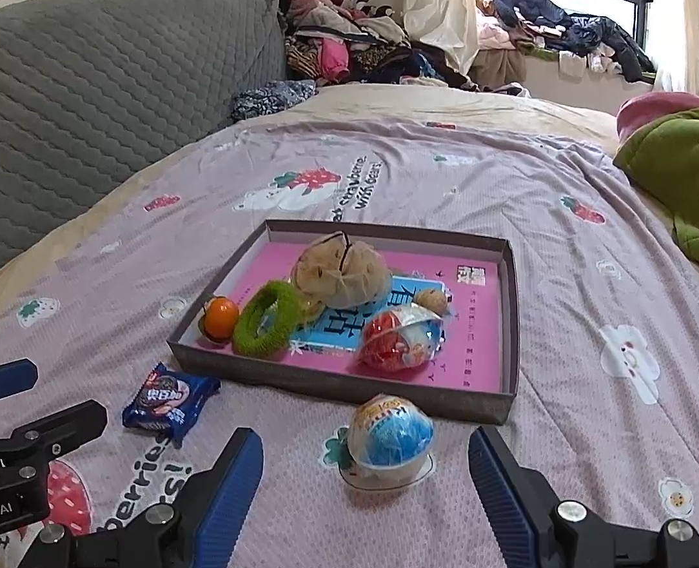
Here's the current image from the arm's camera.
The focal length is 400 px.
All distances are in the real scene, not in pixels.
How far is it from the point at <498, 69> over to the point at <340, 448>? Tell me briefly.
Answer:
About 264.9cm.
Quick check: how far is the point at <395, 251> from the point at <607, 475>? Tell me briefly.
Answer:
32.9cm or so.
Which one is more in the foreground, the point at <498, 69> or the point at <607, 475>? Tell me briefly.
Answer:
The point at <607, 475>, by the look of it.
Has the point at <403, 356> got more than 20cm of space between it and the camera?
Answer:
Yes
